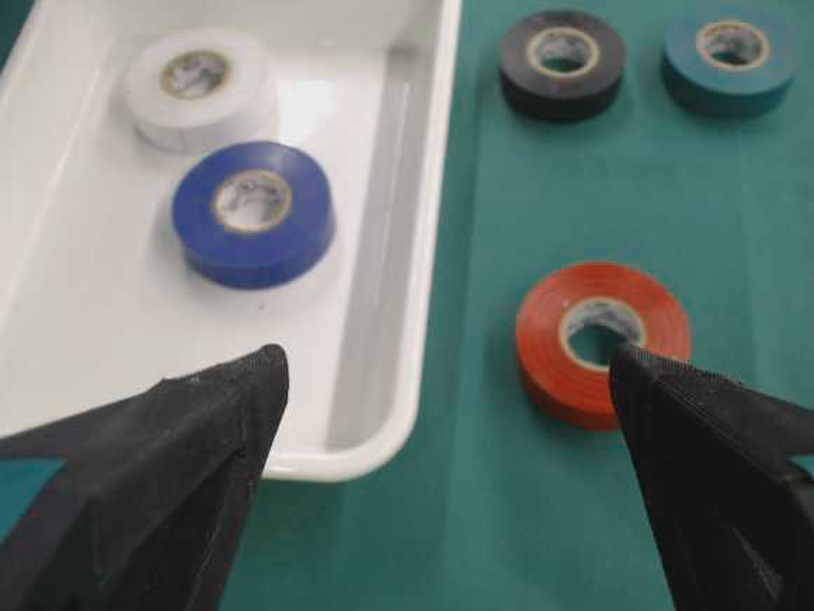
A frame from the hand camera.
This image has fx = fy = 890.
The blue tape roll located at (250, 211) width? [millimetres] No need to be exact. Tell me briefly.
About 72 millimeters.

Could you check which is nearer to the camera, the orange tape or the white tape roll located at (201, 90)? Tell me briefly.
Closer: the orange tape

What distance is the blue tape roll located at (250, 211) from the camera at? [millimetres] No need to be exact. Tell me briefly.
436 millimeters or so.

